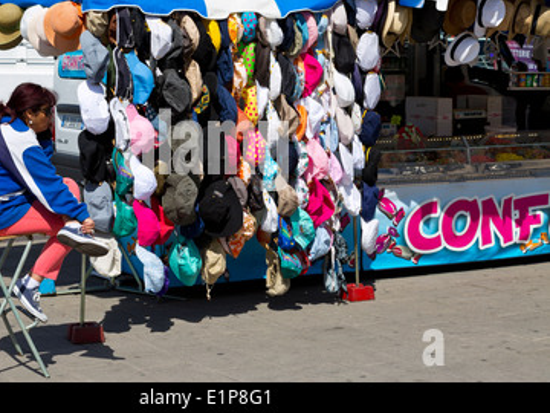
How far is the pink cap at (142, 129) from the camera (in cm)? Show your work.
Edges: (132, 104), (137, 155)
Physical size ≈ 31.7 cm
Apparent size = √((137 - 132)² + (155 - 104)²) = 51 px
Focal length ≈ 1130 px
Depth = focal length × physical size / apparent size = 1130 × 31.7 / 51 = 702.4 cm
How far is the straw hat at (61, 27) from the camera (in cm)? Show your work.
Edges: (63, 1), (63, 53)
Physical size ≈ 32.6 cm
Apparent size = 53 - 1 = 52 px
Depth = focal length × physical size / apparent size = 1130 × 32.6 / 52 = 708.4 cm
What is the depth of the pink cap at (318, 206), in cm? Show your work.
Edges: (311, 180), (330, 218)
Physical size ≈ 29.5 cm
Apparent size = √((330 - 311)² + (218 - 180)²) = 42 px
Depth = focal length × physical size / apparent size = 1130 × 29.5 / 42 = 793.7 cm
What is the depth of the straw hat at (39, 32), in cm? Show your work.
Edges: (33, 6), (48, 56)
Physical size ≈ 34.1 cm
Apparent size = √((48 - 33)² + (56 - 6)²) = 52 px
Depth = focal length × physical size / apparent size = 1130 × 34.1 / 52 = 741.0 cm
